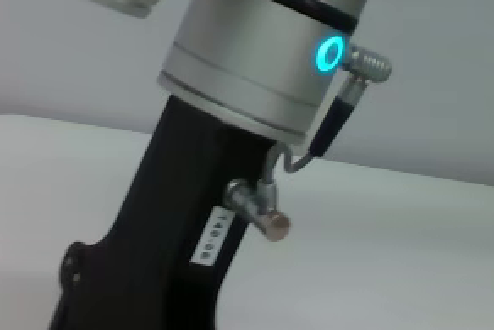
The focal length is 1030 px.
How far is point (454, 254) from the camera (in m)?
0.664
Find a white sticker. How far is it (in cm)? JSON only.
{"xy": [217, 227], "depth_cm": 35.0}
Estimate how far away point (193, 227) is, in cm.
34.4
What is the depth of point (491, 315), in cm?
59.1
